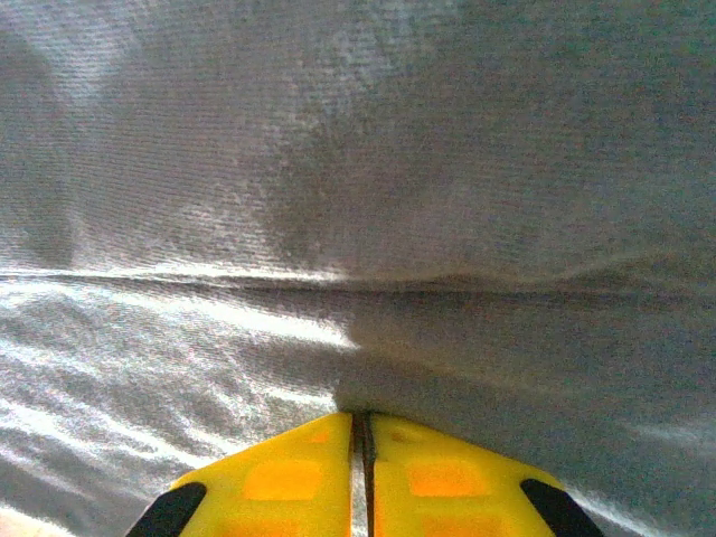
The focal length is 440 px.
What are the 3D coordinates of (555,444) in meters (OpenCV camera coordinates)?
(0.035, 0.030, 0.076)

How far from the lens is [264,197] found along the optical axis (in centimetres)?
6.0

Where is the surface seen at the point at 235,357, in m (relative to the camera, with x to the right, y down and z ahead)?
(-0.025, 0.019, 0.094)

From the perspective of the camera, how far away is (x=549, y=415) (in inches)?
2.90

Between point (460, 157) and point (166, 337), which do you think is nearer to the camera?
point (460, 157)

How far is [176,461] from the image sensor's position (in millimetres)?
121

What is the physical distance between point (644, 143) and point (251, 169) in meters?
0.046

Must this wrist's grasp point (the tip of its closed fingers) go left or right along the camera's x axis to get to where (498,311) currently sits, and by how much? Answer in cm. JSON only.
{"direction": "right", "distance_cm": 2.1}

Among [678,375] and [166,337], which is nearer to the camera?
[678,375]

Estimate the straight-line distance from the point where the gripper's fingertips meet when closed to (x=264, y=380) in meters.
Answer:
0.023

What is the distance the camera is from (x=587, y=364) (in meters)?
0.067

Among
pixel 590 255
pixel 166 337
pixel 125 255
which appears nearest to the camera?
pixel 590 255

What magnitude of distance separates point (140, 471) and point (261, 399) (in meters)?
0.065

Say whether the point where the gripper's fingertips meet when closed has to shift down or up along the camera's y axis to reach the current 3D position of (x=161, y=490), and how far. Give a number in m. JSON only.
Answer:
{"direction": "down", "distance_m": 0.032}

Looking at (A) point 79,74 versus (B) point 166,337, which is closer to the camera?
(A) point 79,74

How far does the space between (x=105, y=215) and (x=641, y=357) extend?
8.7 cm

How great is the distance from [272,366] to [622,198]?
6.9 cm

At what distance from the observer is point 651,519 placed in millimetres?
76

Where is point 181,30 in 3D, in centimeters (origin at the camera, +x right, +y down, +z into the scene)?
(-2.2, -3.1, 5.7)

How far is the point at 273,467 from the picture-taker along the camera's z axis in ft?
0.226

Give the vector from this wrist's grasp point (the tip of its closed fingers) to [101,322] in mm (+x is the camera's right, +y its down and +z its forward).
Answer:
(-60, -23, 8)

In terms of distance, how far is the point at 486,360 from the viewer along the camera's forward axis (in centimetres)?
7.1

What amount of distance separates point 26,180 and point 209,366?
0.165 feet

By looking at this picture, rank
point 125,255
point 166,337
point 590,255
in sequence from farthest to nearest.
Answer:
point 166,337
point 125,255
point 590,255

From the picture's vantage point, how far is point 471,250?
0.054 metres

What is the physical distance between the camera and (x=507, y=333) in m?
0.068

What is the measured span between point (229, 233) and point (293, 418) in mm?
49
